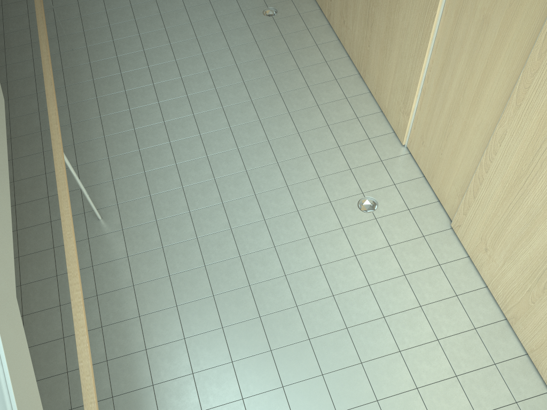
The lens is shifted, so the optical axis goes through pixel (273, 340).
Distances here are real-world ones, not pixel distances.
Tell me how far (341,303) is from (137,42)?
4274 millimetres

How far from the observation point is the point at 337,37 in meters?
5.31

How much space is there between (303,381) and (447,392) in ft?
3.57

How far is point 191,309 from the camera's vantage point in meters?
3.84

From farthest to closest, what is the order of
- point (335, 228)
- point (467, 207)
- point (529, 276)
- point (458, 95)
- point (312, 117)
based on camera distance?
point (312, 117)
point (335, 228)
point (467, 207)
point (458, 95)
point (529, 276)

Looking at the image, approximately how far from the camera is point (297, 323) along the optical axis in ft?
12.3

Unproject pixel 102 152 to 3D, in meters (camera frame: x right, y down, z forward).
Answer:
(-1.76, -1.94, 4.68)

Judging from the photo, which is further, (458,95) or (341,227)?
(341,227)

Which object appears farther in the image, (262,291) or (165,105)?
(165,105)

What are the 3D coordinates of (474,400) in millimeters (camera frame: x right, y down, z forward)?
(1502, 444, 3390)

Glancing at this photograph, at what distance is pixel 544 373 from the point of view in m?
3.39

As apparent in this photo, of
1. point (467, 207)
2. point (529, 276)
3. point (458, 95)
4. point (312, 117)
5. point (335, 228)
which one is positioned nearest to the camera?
point (529, 276)

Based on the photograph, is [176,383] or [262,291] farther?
[262,291]

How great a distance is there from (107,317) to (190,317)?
719 mm

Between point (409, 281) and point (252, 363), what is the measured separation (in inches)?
59.6

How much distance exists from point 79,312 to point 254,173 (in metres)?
2.40

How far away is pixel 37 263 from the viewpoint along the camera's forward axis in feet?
13.5

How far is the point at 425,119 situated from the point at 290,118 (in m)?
1.43

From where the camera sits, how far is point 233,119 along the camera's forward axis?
480 cm

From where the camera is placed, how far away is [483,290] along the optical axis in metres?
3.78

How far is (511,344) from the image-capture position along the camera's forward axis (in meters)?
3.57

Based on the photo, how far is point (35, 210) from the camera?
4.40 meters

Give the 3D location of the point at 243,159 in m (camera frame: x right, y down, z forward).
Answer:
(-0.30, -1.82, 4.55)
